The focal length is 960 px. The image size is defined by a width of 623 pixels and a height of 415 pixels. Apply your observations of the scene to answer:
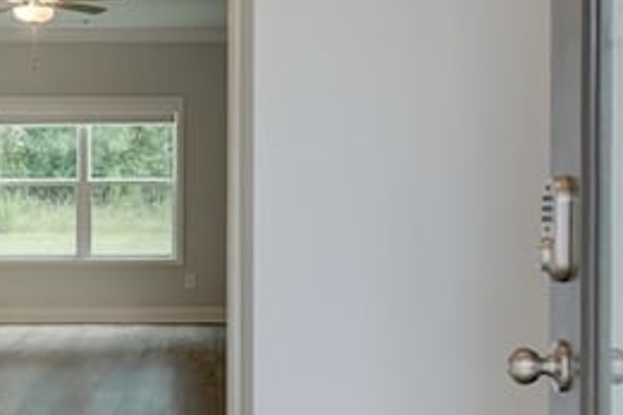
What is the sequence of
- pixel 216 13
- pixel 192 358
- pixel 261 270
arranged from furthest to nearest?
pixel 216 13 > pixel 192 358 > pixel 261 270

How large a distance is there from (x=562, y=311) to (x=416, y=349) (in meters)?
0.74

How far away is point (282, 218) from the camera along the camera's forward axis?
1755 mm

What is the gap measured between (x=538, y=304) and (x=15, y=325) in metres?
7.04

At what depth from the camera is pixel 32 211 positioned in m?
8.41

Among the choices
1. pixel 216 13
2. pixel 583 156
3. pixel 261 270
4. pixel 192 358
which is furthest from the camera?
pixel 216 13

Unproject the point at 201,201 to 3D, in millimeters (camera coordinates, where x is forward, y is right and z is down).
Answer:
(8512, -987, -52)

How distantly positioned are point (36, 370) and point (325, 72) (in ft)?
15.4

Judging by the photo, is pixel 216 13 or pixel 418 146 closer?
pixel 418 146

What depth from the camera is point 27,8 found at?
18.4ft

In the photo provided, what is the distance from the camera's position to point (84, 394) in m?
5.21

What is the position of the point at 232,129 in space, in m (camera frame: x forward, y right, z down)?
(3.18, -0.26, -0.26)

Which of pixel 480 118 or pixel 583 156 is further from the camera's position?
pixel 480 118

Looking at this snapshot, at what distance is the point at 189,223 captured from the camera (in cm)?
850

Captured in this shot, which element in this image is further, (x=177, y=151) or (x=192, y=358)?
(x=177, y=151)

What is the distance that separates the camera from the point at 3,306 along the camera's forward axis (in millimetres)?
8264

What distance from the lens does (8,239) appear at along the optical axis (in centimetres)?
835

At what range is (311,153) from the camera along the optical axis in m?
1.76

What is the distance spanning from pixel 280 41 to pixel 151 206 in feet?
22.7

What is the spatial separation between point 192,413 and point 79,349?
7.71 ft

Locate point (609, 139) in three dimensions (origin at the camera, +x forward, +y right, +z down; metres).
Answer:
(0.99, 0.29, -0.07)

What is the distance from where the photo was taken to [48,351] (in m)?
6.70

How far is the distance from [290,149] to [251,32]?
234 millimetres
